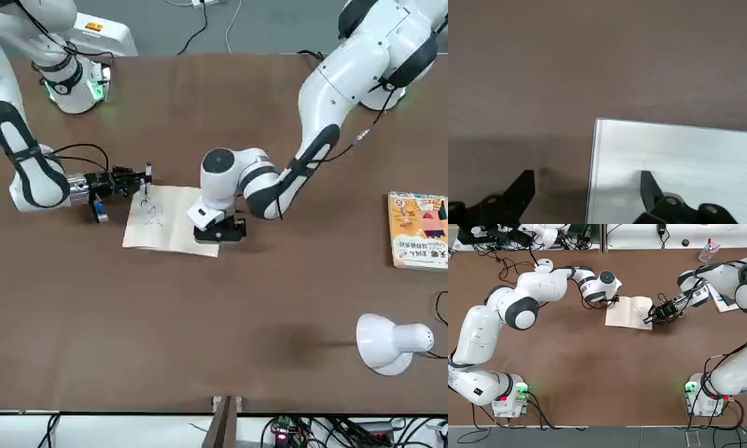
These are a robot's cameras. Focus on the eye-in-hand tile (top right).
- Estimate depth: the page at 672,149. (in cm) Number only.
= 15
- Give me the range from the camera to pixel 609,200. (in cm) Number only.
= 15
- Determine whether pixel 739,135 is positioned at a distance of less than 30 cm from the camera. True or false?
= True
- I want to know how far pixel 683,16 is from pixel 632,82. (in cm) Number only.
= 8
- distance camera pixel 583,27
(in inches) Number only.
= 7
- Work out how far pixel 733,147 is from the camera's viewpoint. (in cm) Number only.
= 14
